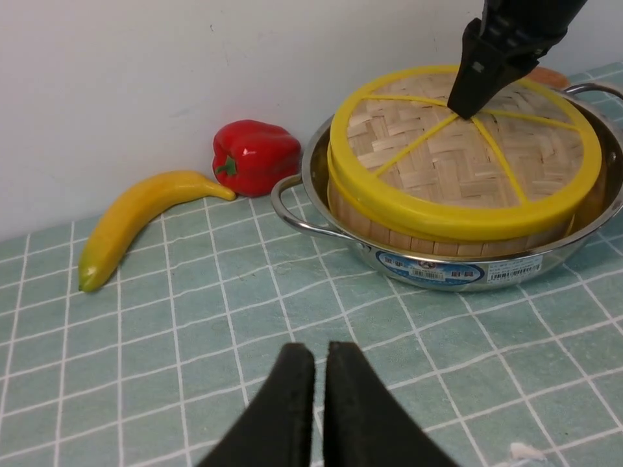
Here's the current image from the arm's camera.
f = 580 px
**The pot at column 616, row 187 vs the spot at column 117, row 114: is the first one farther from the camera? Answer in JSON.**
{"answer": false}

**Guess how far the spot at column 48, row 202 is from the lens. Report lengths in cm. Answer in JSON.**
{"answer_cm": 62.9}

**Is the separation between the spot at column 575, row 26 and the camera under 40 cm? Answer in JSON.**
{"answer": false}

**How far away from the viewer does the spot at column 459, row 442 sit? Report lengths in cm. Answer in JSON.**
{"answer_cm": 39.4}

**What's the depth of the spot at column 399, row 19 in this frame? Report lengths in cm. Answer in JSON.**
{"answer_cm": 60.7}

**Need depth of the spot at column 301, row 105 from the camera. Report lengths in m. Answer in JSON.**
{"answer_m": 0.640}

